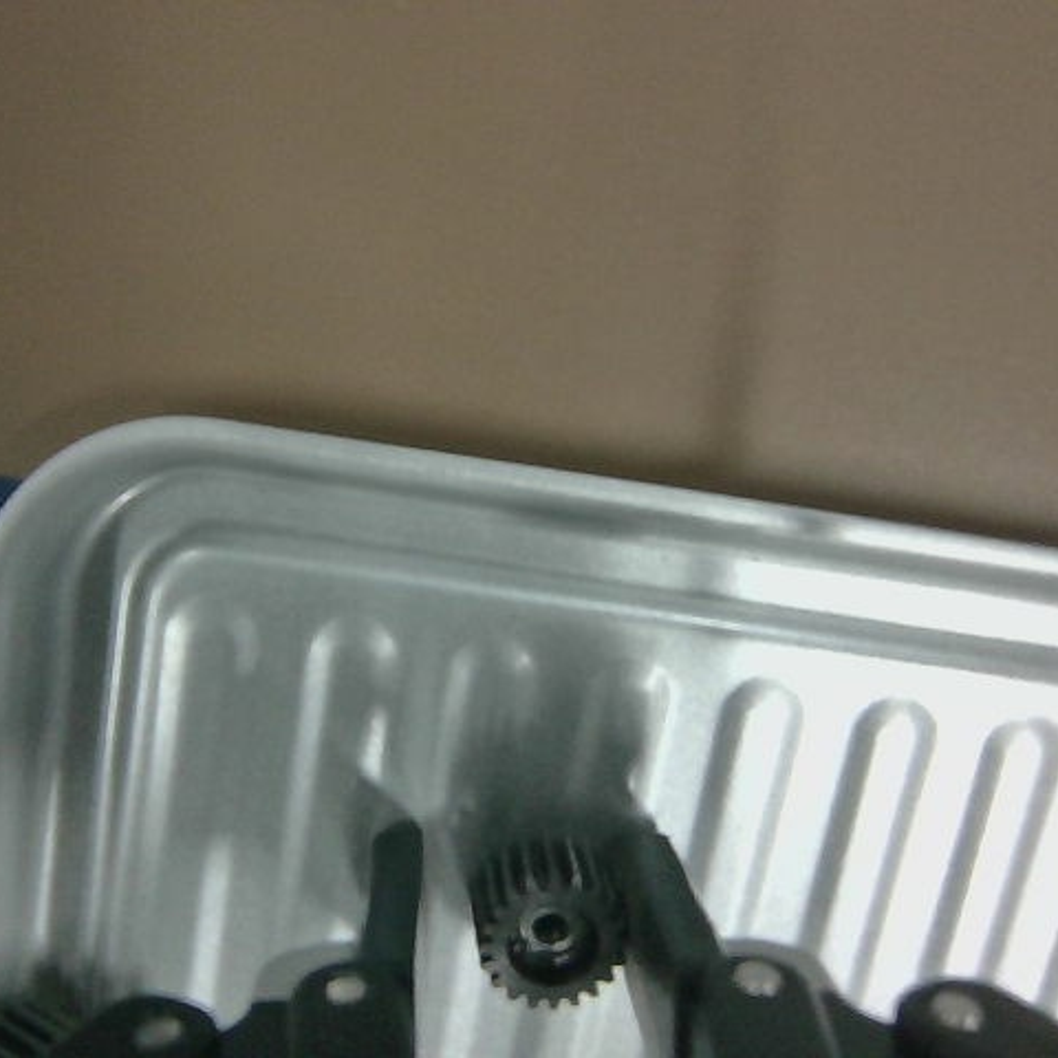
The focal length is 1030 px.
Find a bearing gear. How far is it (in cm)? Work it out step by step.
Position in the image: (549, 924)
Edges: (537, 839), (560, 1001)
Size in pixels = sqrt((560 - 537)^2 + (1001 - 839)^2) = 164 px
Physical size: about 2.2 cm
Depth = focal length * physical size / size in pixels = 1030 * 2.2 / 164 = 13.8 cm
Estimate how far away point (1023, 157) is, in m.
0.139
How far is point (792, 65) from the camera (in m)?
0.136
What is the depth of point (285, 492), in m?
0.139
